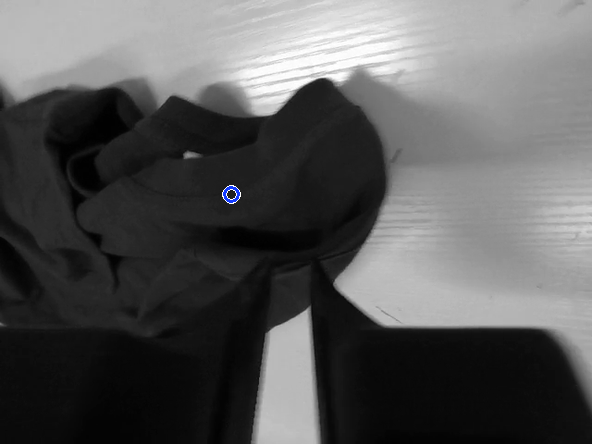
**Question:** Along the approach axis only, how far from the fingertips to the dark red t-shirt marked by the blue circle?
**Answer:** The axial distance from the jaws to the dark red t-shirt marked by the blue circle is 2.7 cm.

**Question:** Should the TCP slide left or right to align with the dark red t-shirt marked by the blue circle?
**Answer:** The dark red t-shirt marked by the blue circle is positioned to the gripper's left.

